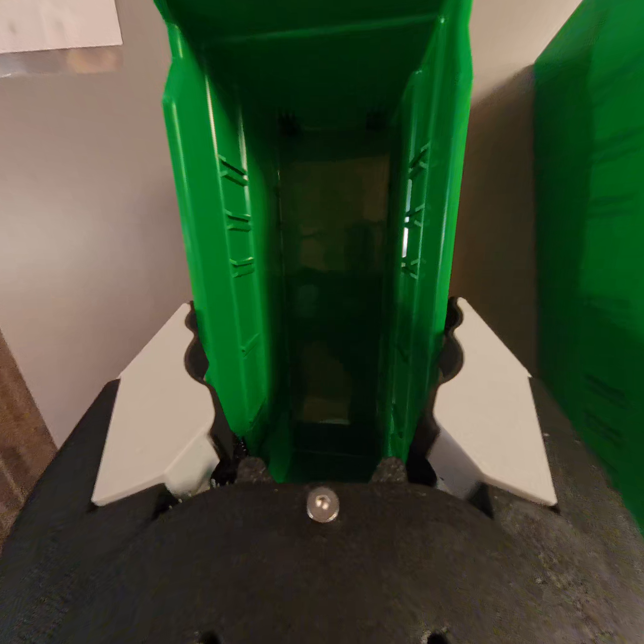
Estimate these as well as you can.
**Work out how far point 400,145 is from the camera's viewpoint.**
147 mm

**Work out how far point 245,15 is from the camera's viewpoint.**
100 mm

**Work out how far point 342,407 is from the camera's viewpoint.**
227 mm

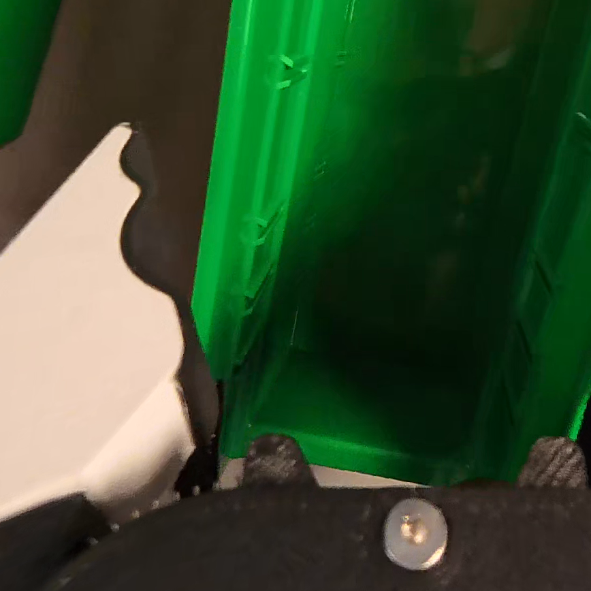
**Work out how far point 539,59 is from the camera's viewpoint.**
168 mm

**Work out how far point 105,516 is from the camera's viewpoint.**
73 mm

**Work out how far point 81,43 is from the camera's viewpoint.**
250 mm

